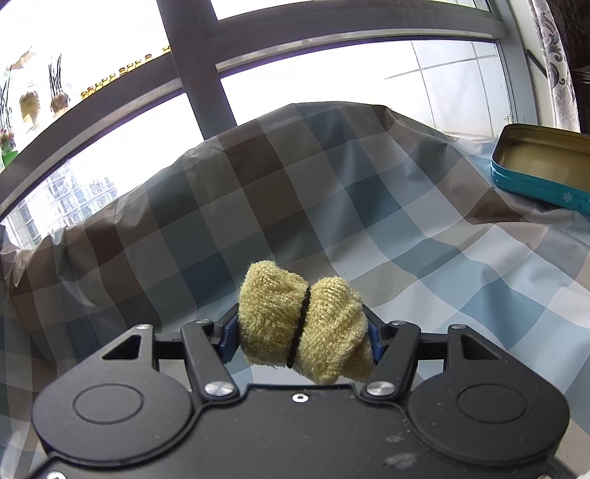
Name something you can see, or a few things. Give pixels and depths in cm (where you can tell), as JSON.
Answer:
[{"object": "window", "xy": [332, 66]}, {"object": "rolled yellow towel", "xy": [325, 324], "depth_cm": 10.3}, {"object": "open teal tin", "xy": [546, 166]}]

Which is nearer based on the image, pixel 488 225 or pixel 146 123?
pixel 488 225

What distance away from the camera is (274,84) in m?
0.579

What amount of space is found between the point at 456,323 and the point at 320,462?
20.1 centimetres

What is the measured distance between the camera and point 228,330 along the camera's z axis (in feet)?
0.327

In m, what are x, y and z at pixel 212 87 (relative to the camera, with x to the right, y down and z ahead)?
(-0.162, -0.279, 0.422)

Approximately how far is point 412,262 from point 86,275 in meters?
0.450

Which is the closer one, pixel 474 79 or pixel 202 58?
pixel 202 58

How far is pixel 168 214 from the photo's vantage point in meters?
0.333

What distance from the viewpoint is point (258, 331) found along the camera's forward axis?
108mm

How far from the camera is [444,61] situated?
28.36 inches

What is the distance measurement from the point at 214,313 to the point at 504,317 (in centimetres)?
31.1

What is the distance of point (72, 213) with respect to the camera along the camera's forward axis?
49.4 cm

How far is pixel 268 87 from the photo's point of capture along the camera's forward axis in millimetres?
578

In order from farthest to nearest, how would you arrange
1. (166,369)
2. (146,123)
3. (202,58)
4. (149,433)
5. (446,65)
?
(446,65)
(146,123)
(202,58)
(166,369)
(149,433)

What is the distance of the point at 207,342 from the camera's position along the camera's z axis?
0.079 m

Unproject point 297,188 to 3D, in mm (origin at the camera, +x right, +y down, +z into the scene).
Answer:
(-7, -73, 363)

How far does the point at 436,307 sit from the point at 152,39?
72.3cm
